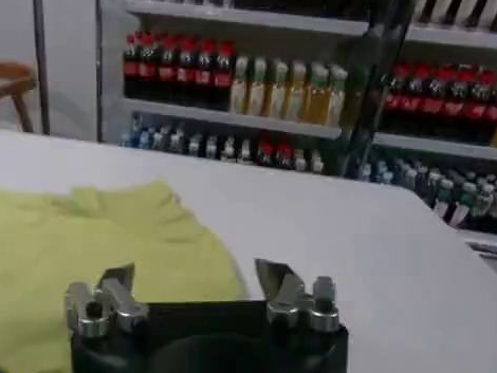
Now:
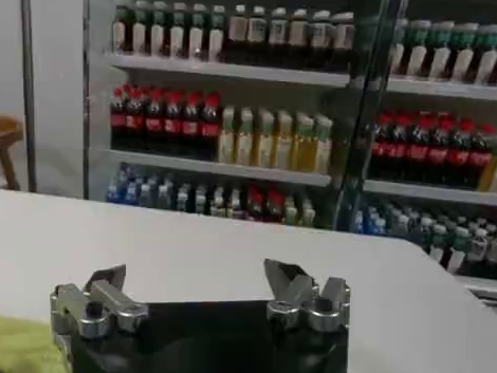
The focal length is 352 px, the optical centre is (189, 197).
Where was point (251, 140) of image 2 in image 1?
[263, 90]
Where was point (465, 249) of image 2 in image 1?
[470, 204]
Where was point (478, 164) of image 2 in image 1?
[494, 119]
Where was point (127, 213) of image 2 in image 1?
[142, 157]
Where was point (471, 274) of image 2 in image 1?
[472, 228]
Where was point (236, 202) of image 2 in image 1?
[246, 152]
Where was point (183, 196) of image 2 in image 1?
[194, 145]
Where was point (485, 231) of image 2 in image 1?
[493, 187]
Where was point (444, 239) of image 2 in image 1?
[450, 193]
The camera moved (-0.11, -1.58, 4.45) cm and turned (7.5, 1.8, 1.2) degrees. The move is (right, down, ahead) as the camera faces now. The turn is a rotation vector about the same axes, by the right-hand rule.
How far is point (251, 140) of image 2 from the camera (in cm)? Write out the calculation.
Same point in image 1: (263, 90)
Lens distortion: small
Without the rotation = (263, 90) rotated by (-7.5, -1.8, -1.2) degrees = (248, 138)
Parallax in x = 248 − 251 = -3 px, too small to triangulate
Estimated depth ≈ 132.7 cm
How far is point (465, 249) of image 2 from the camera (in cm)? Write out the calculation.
Same point in image 1: (470, 204)
Lens distortion: small
Without the rotation = (470, 204) rotated by (-7.5, -1.8, -1.2) degrees = (456, 244)
Parallax in x = 456 − 465 = -9 px, too small to triangulate
Estimated depth ≈ 131.3 cm
